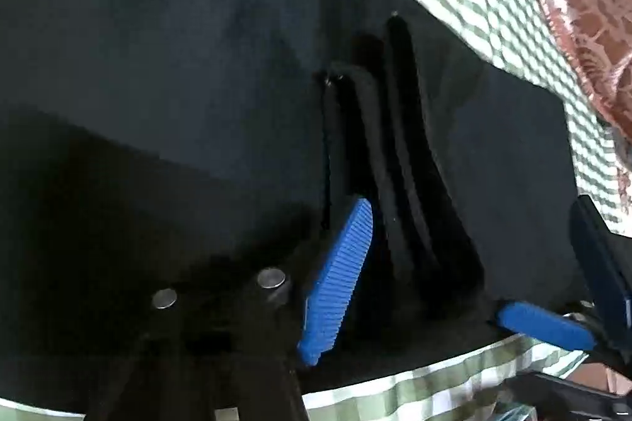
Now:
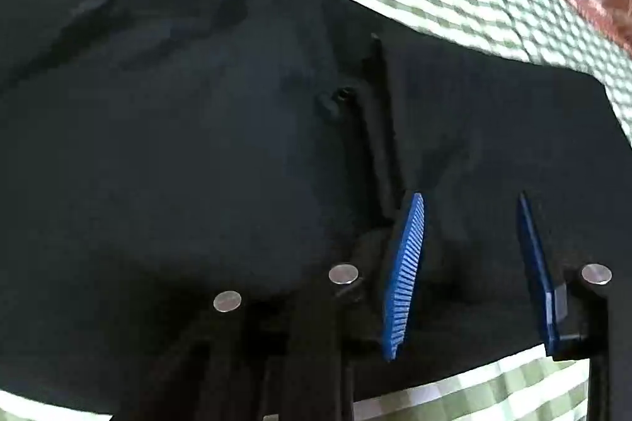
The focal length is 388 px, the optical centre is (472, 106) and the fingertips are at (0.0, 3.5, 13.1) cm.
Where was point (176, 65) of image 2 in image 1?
out of view
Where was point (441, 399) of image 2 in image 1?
[333, 406]
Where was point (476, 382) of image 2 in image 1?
[369, 393]
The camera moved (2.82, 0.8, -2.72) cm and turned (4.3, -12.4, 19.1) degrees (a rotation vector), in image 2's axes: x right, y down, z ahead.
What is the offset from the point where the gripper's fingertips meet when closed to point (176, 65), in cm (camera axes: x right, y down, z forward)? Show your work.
Match in image 1: out of view, so can't triangulate
Depth by eye ≈ 14.0 cm
Right of the camera ≈ -13.6 cm
Down from the camera ≈ -1.9 cm
Offset = (right, down, depth) − fingertips = (-13.6, -1.9, 14.0) − (0.0, 3.5, 13.1) = (-13.6, -5.4, 0.9) cm
Between the fingers? no
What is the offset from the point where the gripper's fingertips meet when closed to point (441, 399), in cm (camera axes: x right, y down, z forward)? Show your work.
Match in image 1: (333, 406)
Lens distortion: large, but it has little effect on this depth
Corrected for the turn = (333, 406) rotated by (-4.3, 12.4, -19.1) degrees = (527, 463)
Shift in x = 527 − 441 = 86 px
Pixels from centre = 527 − 472 = 55 px
Depth = (focal length × move right − pixels from centre × move ahead) ÷ shift = (388 × 2.82 − 55 × (-2.72)) ÷ 86 = (1094.16 − (-149.6)) ÷ 86 = 1243.76 ÷ 86 = 14.5 cm
Right of the camera ≈ -1.4 cm
Down from the camera ≈ 13.9 cm
Offset = (right, down, depth) − fingertips = (-1.4, 13.9, 14.5) − (0.0, 3.5, 13.1) = (-1.4, 10.4, 1.4) cm
Between the fingers? no
